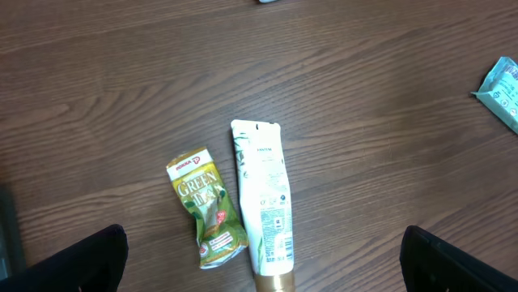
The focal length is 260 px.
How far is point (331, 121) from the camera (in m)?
0.38
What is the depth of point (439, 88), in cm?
41.1
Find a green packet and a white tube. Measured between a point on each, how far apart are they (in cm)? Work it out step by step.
Green packet: at (205, 212), depth ≈ 29.5 cm
White tube: at (263, 195), depth ≈ 31.8 cm
Gap in the image plane ≈ 6.7 cm
Depth gap = 31.8 - 29.5 = 2.3 cm
Distance = √(gap in the image plane² + depth gap²) = √(6.7² + 2.3²) = 7.1 cm
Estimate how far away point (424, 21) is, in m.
0.43
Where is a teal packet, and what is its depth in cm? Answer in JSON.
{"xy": [504, 92], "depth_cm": 40.5}
